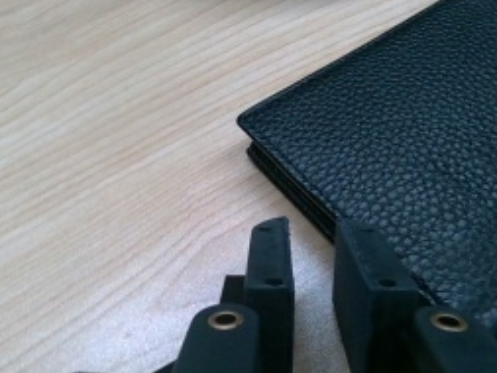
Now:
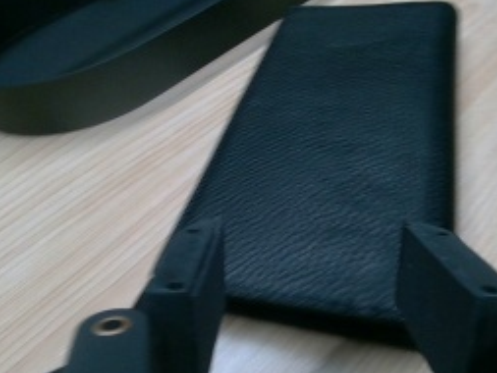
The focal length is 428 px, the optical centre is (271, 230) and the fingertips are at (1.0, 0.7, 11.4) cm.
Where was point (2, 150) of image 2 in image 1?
[201, 1]
